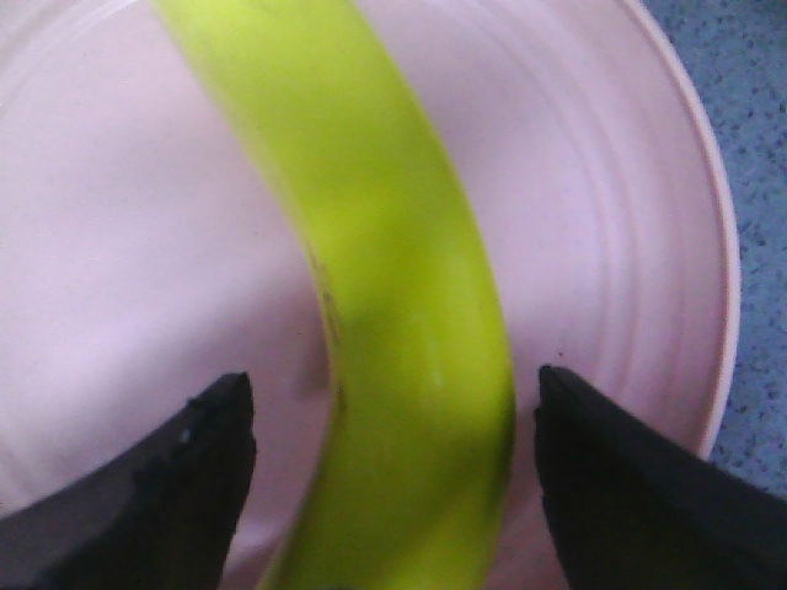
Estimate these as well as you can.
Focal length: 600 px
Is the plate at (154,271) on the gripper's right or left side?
Left.
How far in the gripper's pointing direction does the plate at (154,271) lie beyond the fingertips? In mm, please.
38 millimeters.
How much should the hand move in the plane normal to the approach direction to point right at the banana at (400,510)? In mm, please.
Right by 1 millimeter, then down by 12 millimeters.
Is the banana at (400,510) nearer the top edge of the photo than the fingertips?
No.
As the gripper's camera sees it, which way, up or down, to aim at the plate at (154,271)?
Up.
